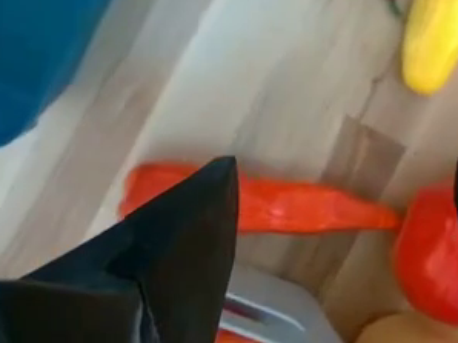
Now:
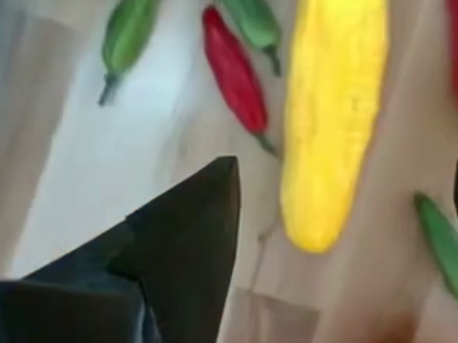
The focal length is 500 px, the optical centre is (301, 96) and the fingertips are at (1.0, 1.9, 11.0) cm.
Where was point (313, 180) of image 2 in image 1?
[440, 34]
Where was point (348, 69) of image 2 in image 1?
out of view
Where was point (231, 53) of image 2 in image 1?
out of view
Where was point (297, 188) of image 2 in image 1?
[424, 37]
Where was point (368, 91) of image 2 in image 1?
out of view
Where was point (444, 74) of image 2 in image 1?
out of view
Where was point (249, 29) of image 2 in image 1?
out of view
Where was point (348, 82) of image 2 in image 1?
out of view
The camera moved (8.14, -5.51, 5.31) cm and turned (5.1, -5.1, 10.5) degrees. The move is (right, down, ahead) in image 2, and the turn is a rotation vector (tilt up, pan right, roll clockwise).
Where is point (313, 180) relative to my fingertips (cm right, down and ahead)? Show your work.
Match in image 1: (440, 34)
Lens distortion: small
Without the rotation = (440, 34) rotated by (-5.1, 5.1, -10.5) degrees = (478, 49)
Shift in x = 478 - 313 = 165 px
Pixels from centre = 478 - 301 = 177 px
Depth = (focal length * move right - pixels from centre * move ahead) / shift = (500 * 8.14 - 177 * 5.31) / 165 = (4070 - 939.87) / 165 = 3130.13 / 165 = 19.0 cm
Right of the camera = (x - centre x) * depth / focal length = (313 - 301) * 19.0 / 500 = 0.5 cm
Down from the camera = (y - centre y) * depth / focal length = (180 - 96) * 19.0 / 500 = 3.2 cm
From the fingertips = (right, down, depth) - fingertips = (0.5, 3.2, 19.0) - (1.0, 1.9, 11.0) = (-0.5, 1.3, 8.0) cm
Would closing now pinch that exact spot? no
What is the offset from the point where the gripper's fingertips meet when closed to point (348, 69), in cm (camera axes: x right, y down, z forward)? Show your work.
Match in image 1: out of view, so can't triangulate
Depth: about 18.3 cm
Right of the camera = (x - centre x) * depth / focal length = (348 - 301) * 18.3 / 500 = 1.7 cm
Down from the camera = (y - centre y) * depth / focal length = (69 - 96) * 18.3 / 500 = -1.0 cm
From the fingertips = (right, down, depth) - fingertips = (1.7, -1.0, 18.3) - (1.0, 1.9, 11.0) = (0.7, -2.9, 7.3) cm
Would closing now pinch that exact spot? no
